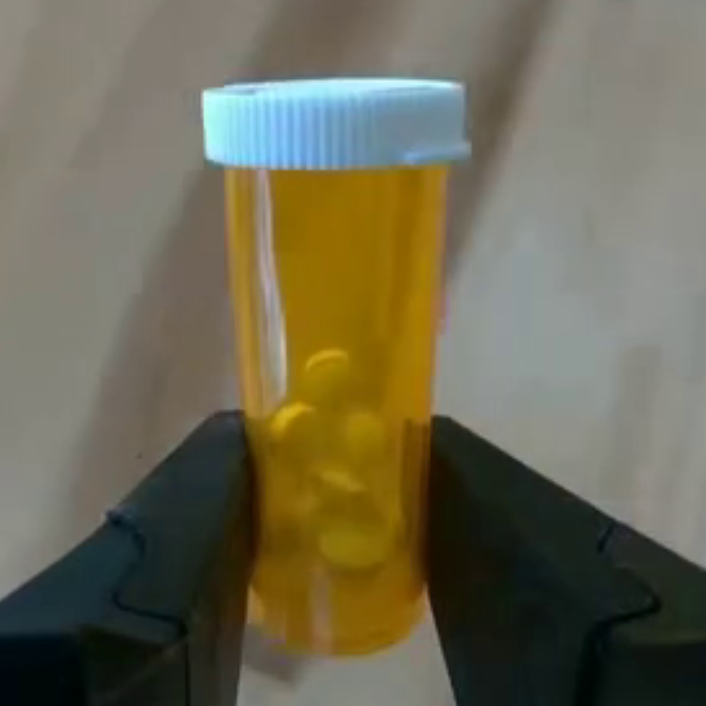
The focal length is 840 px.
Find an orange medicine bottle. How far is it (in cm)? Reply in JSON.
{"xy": [336, 148], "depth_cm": 7.7}
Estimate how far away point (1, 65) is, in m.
0.292
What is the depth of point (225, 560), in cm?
7.1
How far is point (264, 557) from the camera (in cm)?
9.2
